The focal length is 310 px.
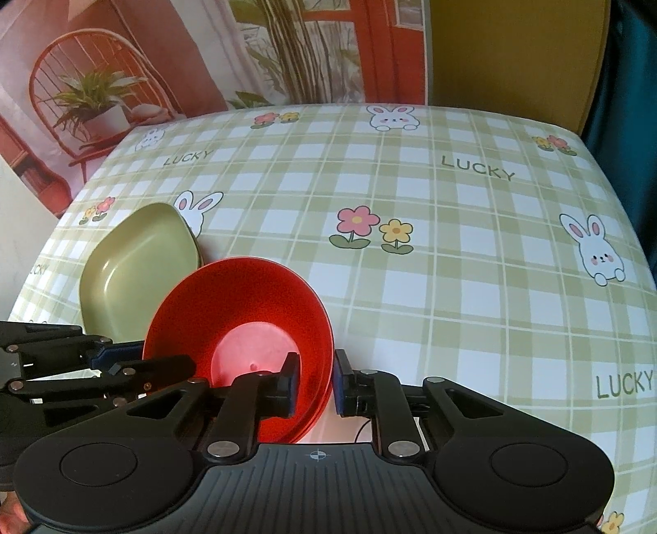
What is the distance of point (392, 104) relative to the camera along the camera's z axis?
431 mm

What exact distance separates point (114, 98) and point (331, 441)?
76.7 cm

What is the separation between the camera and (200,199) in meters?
0.358

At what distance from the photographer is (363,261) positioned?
26.9 cm

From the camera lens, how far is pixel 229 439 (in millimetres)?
59

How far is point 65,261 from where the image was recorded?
36.5cm

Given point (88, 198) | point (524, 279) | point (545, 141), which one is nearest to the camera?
point (524, 279)

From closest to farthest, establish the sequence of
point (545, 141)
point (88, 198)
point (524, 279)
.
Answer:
point (524, 279), point (545, 141), point (88, 198)

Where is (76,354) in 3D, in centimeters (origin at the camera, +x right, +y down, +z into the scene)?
(-14.0, 4.0, 13.7)

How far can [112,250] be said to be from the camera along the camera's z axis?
0.933 ft

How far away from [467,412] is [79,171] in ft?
3.448

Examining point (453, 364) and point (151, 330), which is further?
point (453, 364)

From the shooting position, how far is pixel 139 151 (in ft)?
1.586

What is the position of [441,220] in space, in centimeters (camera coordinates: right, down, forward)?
(12.3, -6.4, 27.6)

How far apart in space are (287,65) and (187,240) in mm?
387

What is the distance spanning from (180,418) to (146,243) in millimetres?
281

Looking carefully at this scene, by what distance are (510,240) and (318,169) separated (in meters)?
0.228

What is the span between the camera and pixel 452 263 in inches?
9.89

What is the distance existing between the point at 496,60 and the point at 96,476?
1.888ft

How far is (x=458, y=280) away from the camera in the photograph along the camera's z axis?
0.242 m

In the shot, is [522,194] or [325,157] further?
[325,157]

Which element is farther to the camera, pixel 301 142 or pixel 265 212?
pixel 301 142

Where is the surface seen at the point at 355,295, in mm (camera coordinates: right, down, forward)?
(34, 7, 254)
